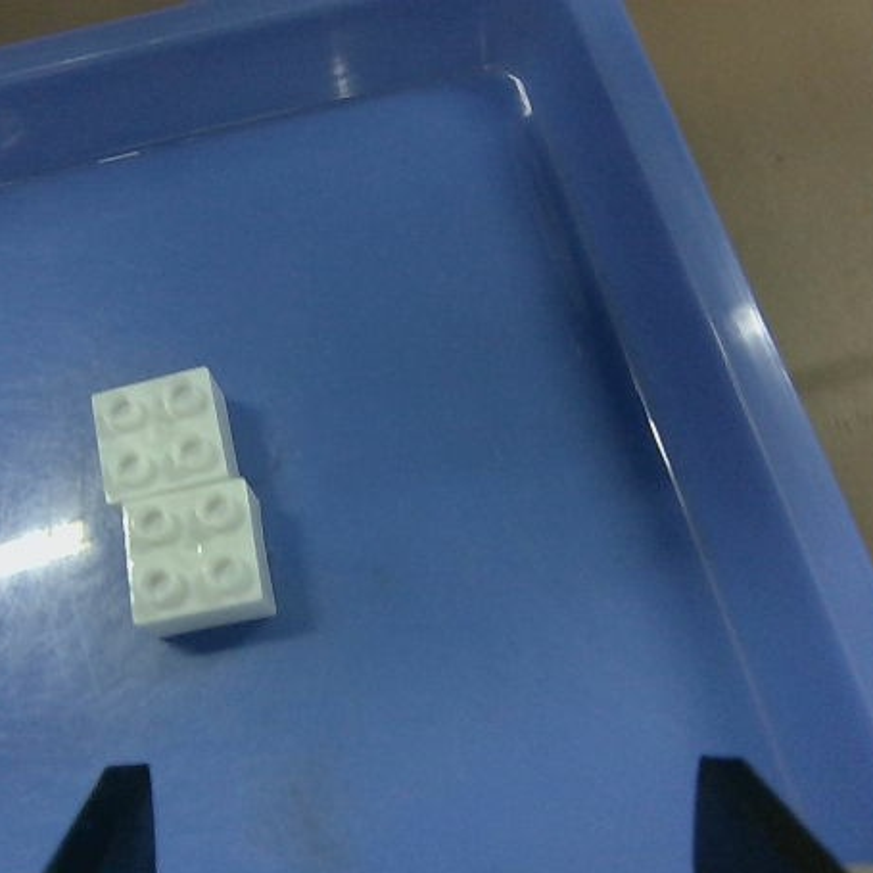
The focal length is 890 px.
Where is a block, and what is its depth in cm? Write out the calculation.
Location: (198, 565)
Edges: (182, 492), (208, 626)
Apparent size = √((208 − 182)² + (626 − 492)²) = 136 px
Physical size ≈ 3.4 cm
Distance = focal length × physical size ÷ apparent size = 890 × 3.4 ÷ 136 = 22.2 cm
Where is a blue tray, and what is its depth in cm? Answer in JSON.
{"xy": [572, 570], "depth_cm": 22.8}
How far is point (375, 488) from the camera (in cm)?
24.1
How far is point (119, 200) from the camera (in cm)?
28.3
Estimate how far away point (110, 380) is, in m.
0.260
